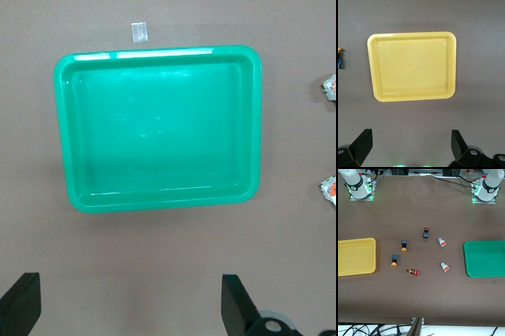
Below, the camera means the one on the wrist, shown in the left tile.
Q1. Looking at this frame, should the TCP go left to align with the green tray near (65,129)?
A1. Yes

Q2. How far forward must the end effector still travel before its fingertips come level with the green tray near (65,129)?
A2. 339 mm

